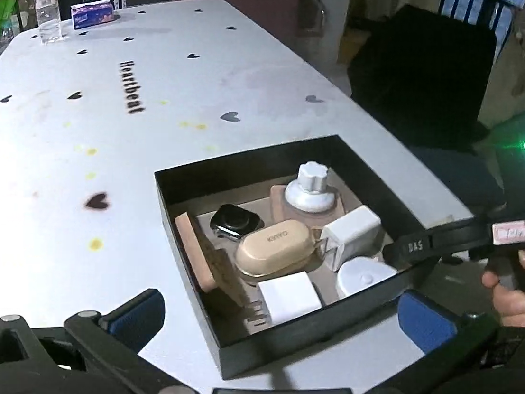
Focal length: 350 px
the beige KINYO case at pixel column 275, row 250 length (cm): 7.2
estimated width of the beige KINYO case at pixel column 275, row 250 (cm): 4.3
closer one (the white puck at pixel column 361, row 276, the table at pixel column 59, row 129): white puck
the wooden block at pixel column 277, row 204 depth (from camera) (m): 0.352
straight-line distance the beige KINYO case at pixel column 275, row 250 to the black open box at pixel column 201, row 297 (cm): 7.7
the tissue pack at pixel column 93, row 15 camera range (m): 0.749
